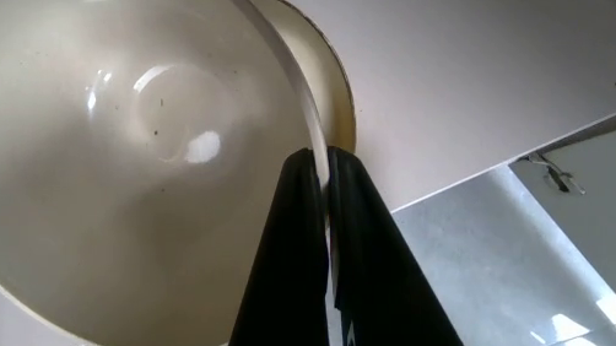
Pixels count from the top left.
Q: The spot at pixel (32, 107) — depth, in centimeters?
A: 17.7 cm
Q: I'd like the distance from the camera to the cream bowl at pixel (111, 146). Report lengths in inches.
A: 7.8 in
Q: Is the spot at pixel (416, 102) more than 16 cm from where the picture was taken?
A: Yep
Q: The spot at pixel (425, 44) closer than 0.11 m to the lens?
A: Nope
